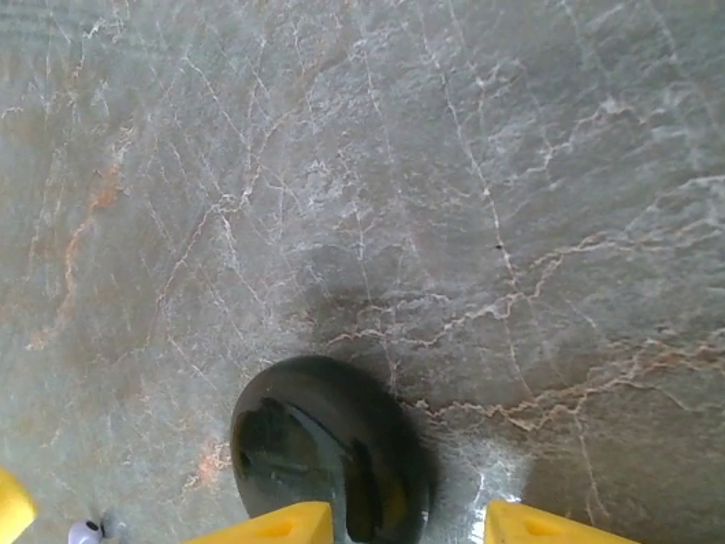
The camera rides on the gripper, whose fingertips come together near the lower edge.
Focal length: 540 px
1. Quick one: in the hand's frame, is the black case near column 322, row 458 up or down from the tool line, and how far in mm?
8 millimetres up.
